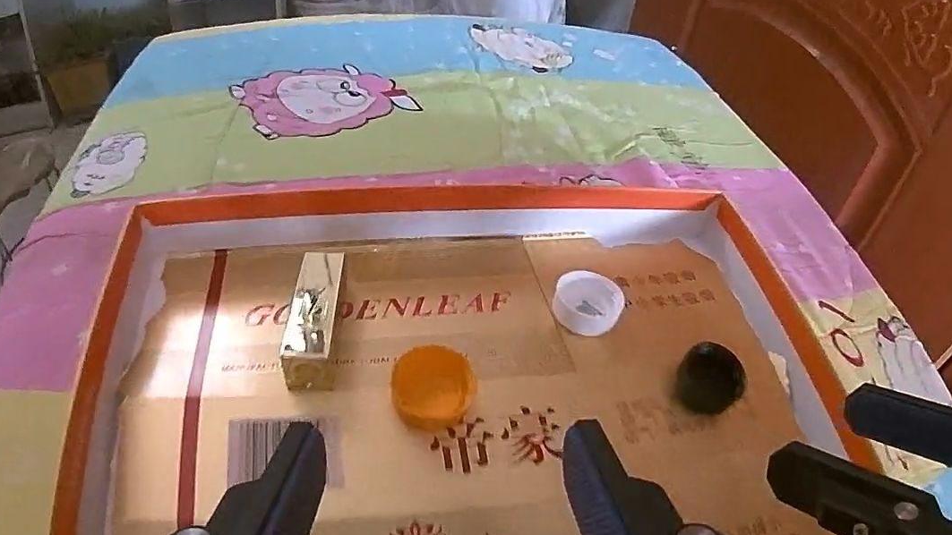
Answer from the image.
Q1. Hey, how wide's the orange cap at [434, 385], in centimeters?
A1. Looks like 3.0 cm.

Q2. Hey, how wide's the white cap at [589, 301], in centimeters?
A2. Looks like 3.1 cm.

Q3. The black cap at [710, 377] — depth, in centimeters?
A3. Around 20.6 cm.

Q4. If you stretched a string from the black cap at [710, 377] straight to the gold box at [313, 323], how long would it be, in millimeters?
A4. Roughly 159 mm in a straight line.

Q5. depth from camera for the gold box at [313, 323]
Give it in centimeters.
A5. The gold box at [313, 323] sits about 19.9 cm away.

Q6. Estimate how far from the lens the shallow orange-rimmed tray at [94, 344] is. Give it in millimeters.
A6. Its depth is about 175 mm.

